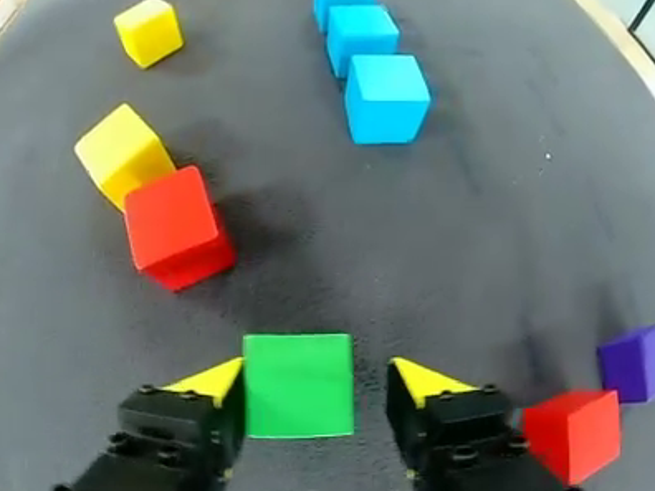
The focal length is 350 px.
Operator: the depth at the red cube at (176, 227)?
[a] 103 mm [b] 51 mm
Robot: [a]
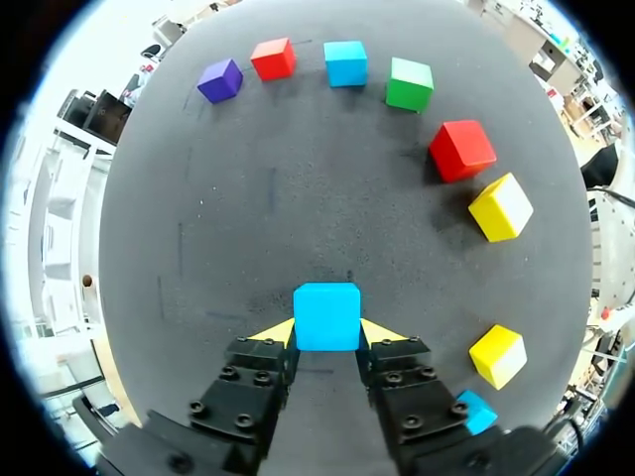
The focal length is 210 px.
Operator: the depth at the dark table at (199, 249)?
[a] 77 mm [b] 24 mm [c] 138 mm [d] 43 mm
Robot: [c]
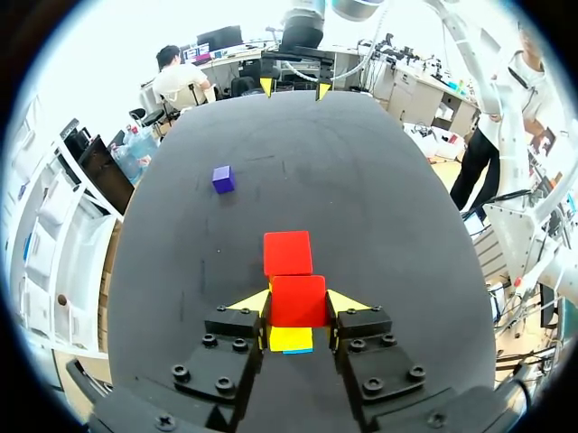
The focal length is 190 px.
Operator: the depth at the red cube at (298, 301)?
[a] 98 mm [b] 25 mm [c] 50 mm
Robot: [a]
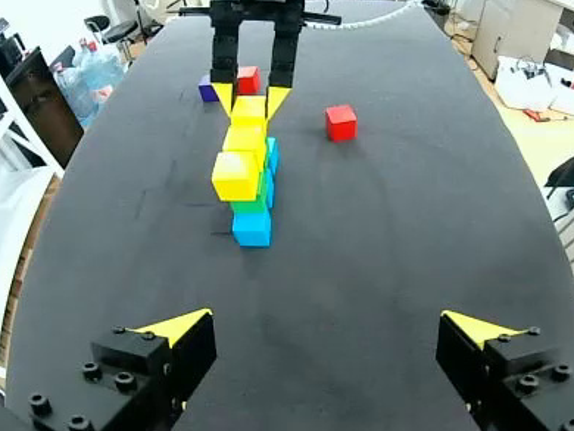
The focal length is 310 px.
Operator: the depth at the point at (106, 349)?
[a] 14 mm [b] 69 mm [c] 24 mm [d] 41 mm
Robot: [b]
